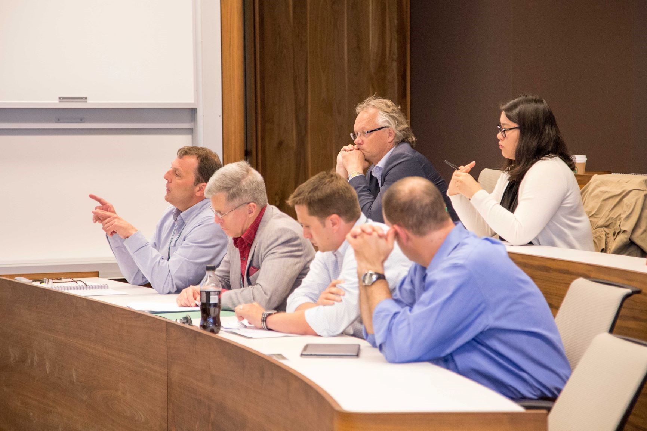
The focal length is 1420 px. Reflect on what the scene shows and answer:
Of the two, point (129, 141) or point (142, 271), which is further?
point (129, 141)

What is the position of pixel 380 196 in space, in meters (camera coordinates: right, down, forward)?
(0.26, -0.09, 6.44)

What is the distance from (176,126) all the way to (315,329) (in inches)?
204

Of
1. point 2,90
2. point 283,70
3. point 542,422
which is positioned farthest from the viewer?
point 283,70

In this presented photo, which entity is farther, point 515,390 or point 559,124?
point 559,124

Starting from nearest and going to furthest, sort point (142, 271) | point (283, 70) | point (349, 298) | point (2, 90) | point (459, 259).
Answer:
point (459, 259), point (349, 298), point (142, 271), point (2, 90), point (283, 70)

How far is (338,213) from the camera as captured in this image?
4.26m

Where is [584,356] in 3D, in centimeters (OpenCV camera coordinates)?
(58, 31, 315)

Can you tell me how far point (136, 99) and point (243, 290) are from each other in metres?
3.93

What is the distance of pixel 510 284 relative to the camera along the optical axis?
3.31 m

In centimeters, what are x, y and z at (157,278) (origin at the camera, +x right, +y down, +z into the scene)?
(-70, 27, 602)

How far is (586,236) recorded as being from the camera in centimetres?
589

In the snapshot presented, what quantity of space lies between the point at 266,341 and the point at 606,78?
6240 mm

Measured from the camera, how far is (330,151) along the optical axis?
1055 cm

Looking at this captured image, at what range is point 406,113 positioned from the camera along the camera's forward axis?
36.0 feet

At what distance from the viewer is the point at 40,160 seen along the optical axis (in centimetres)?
877

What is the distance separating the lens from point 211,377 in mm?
4004

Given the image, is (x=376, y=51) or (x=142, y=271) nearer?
(x=142, y=271)

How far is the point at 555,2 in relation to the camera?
9.37 m

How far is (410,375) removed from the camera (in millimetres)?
3094

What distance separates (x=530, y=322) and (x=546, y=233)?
2.56 m

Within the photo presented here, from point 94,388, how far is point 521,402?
2454 millimetres

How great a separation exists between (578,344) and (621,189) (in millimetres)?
2880
